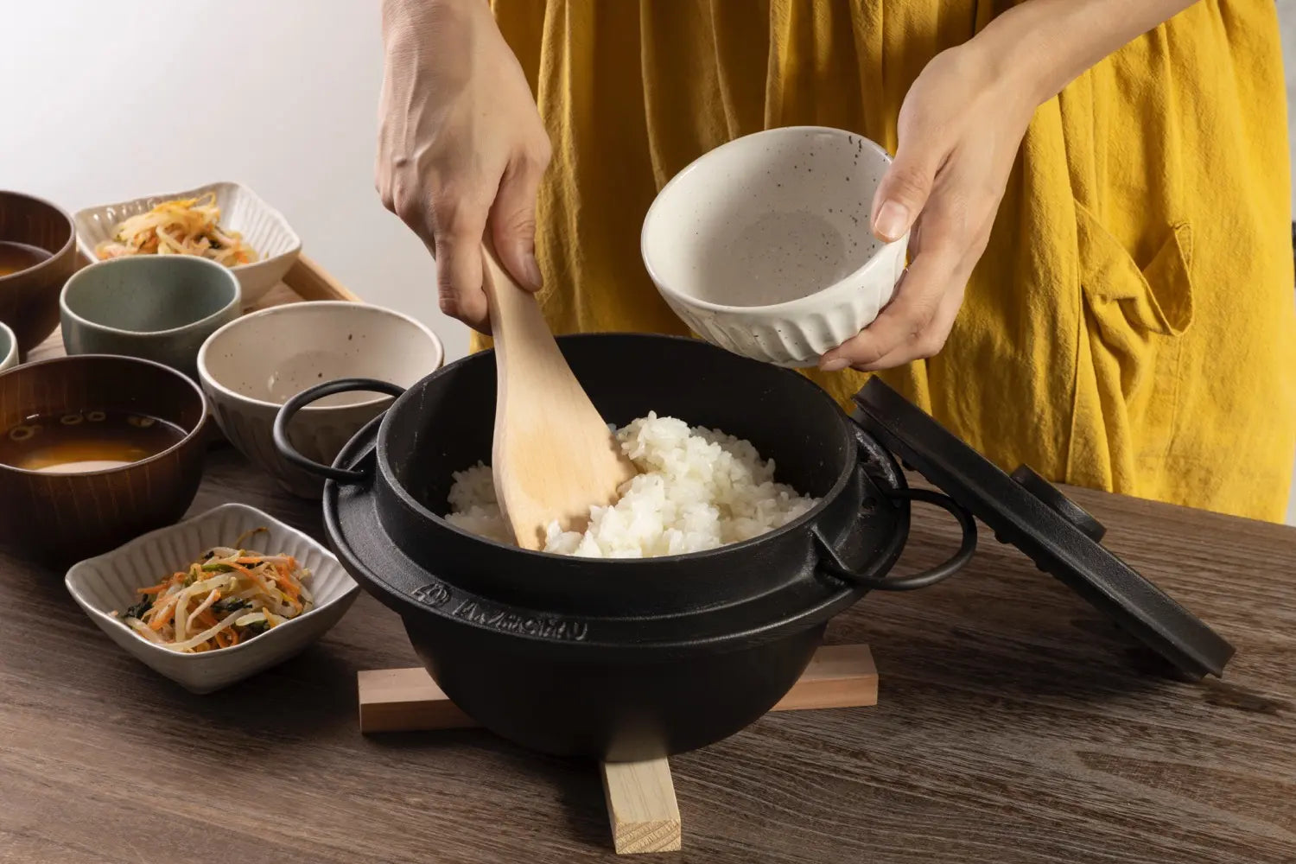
Please tell me how long the white speckled ceramic bowl at (183, 548) is. I need it in inches. 5.1 inches
What's the length of the vector from the wooden trivet at (621, 781) to the black cast iron pot at (617, 609), in inches? 3.6 inches
Can you tell how far the black cast iron pot at (617, 609) is from the camera, in inches? 30.1 inches
